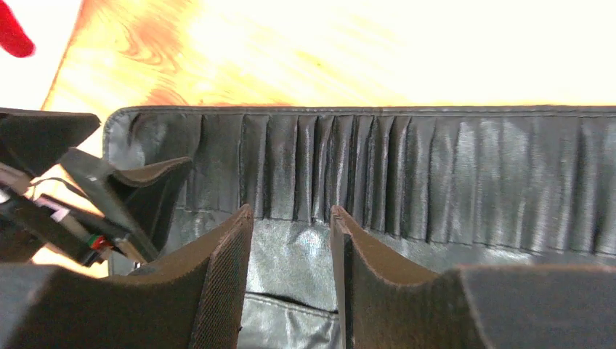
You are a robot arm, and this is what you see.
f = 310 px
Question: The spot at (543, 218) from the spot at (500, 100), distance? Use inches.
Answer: Estimated: 3.1 inches.

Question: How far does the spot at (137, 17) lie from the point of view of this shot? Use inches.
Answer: 11.1 inches.

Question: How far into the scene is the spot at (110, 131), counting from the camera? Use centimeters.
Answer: Estimated at 30.1 centimeters.

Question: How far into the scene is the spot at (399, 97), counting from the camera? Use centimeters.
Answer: The spot at (399, 97) sits about 22.0 centimeters away.

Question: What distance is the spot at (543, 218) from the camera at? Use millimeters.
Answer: Somewhere near 192 millimeters.

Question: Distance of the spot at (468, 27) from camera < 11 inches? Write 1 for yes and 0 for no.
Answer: 1

